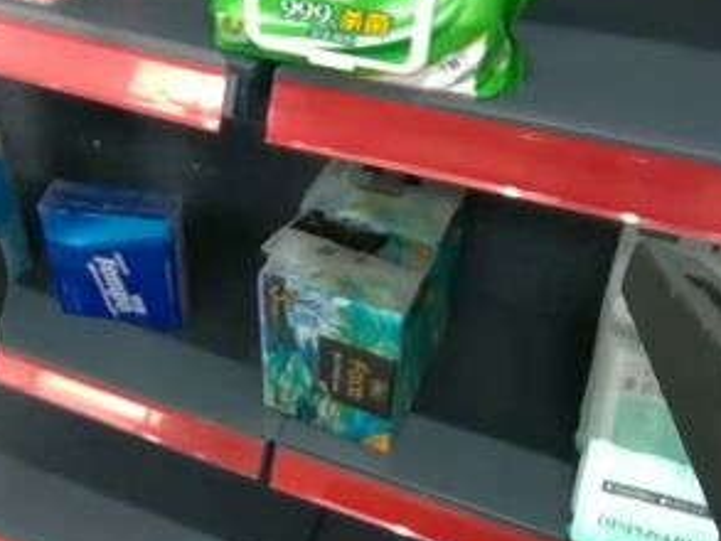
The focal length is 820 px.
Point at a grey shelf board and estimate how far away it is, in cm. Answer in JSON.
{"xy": [126, 357], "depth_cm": 85.0}
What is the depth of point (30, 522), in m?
1.094
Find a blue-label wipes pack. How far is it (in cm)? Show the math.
Location: (109, 227)
Edges: (47, 255), (180, 255)
Size in the image = 180 - 47 = 133 px
Physical size ≈ 13.9 cm
Distance from the camera = focal length × physical size / size in the image = 820 × 13.9 / 133 = 85.7 cm
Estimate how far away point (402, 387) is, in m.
0.726
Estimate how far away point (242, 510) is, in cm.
110.9
